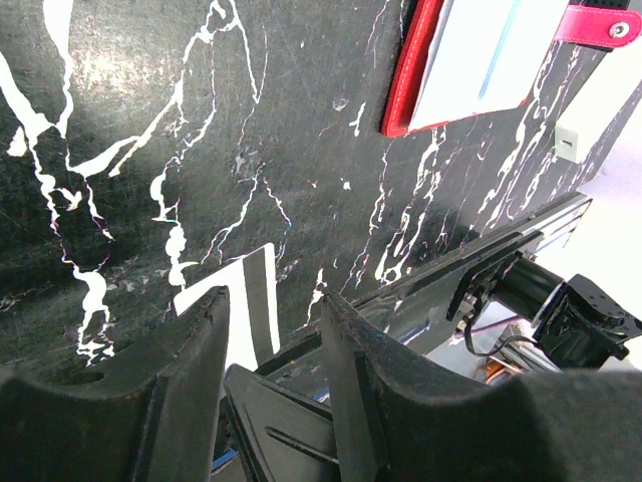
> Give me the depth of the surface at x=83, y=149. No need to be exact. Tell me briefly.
It's roughly 12 cm from the lens.
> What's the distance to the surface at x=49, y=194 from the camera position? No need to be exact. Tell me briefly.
The surface at x=49, y=194 sits about 12 cm away.
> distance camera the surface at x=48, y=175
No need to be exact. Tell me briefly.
It's roughly 12 cm from the lens.
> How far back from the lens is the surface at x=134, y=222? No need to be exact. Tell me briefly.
Approximately 14 cm.
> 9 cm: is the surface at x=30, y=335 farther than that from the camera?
yes
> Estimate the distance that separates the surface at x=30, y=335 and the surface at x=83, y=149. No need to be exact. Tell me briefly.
I'd say 7 cm.
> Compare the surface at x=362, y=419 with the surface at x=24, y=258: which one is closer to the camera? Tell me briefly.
The nearer one is the surface at x=362, y=419.
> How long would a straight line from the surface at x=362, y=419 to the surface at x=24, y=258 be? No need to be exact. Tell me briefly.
Close to 11 cm.
